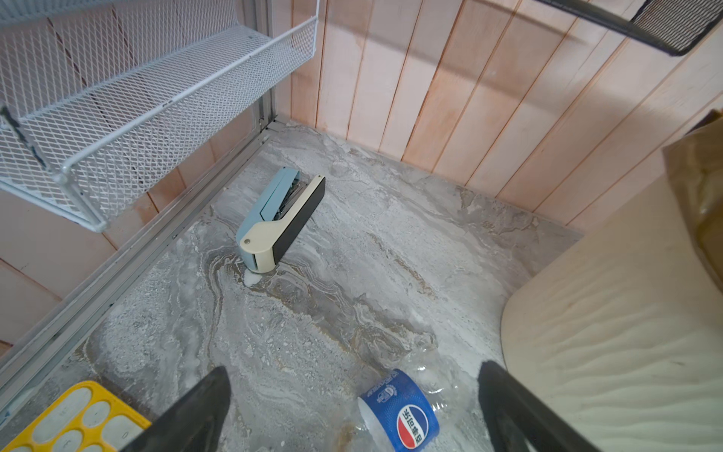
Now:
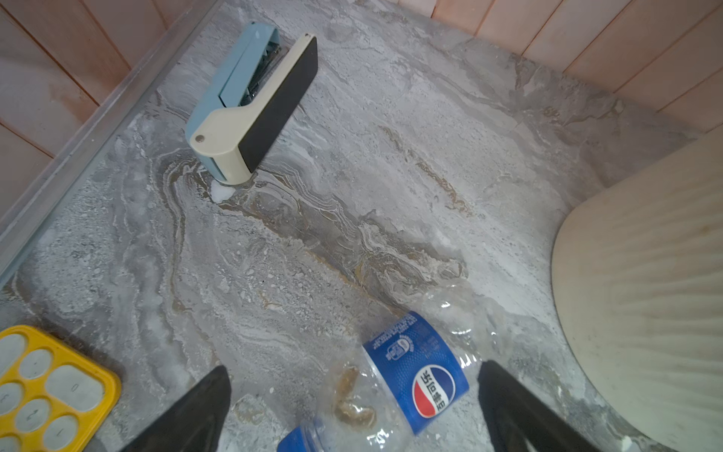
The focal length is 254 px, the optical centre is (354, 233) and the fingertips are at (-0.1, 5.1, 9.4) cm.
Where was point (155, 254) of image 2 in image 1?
[198, 325]
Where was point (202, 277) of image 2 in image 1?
[232, 344]
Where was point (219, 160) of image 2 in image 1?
[258, 256]
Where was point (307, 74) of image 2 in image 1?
[317, 198]
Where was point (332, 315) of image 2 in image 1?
[333, 377]
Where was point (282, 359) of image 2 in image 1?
[292, 415]
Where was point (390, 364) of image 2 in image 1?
[380, 405]
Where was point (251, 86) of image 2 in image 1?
[281, 207]
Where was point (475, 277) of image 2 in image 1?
[443, 347]
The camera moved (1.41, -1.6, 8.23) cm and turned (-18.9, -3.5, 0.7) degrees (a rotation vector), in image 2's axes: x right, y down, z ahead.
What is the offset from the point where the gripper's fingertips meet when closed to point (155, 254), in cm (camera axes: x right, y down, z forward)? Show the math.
In image 1: (198, 325)
Lens distortion: small
Corrected for the turn = (198, 325) rotated by (18.9, 3.5, -0.7) degrees = (228, 238)
Shift in x = 228 − 155 = 73 px
Pixels from centre = 228 − 354 = -126 px
Depth = (focal length × move right − pixels from centre × move ahead) / shift = (254 × 1.41 − (-126) × 8.23) / 73 = (358.14 − (-1036.98)) / 73 = 1395.12 / 73 = 19.1 cm
Right of the camera = (x − centre x) × depth / focal length = (155 − 354) × 19.1 / 254 = -15.0 cm
Down from the camera = (y − centre y) × depth / focal length = (254 − 233) × 19.1 / 254 = 1.6 cm
Offset = (right, down, depth) − fingertips = (-15.0, 1.6, 19.1) − (-0.1, 5.1, 9.4) = (-14.9, -3.5, 9.7) cm
Between the fingers? no
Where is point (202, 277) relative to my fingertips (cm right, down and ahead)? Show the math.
In image 1: (232, 344)
Lens distortion: small
Corrected for the turn = (232, 344) rotated by (18.9, 3.5, -0.7) degrees = (260, 254)
Shift in x = 260 − 202 = 58 px
Pixels from centre = 260 − 354 = -94 px
Depth = (focal length × move right − pixels from centre × move ahead) / shift = (254 × 1.41 − (-94) × 8.23) / 58 = (358.14 − (-773.62)) / 58 = 1131.76 / 58 = 19.5 cm
Right of the camera ≈ -11.7 cm
Down from the camera ≈ 3.2 cm
Offset = (right, down, depth) − fingertips = (-11.7, 3.2, 19.5) − (-0.1, 5.1, 9.4) = (-11.6, -1.9, 10.1) cm
Between the fingers? no
